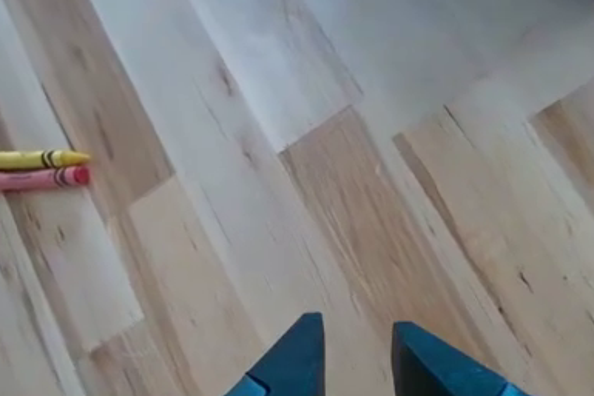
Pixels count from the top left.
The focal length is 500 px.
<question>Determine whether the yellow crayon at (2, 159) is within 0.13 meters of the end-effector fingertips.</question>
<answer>No</answer>
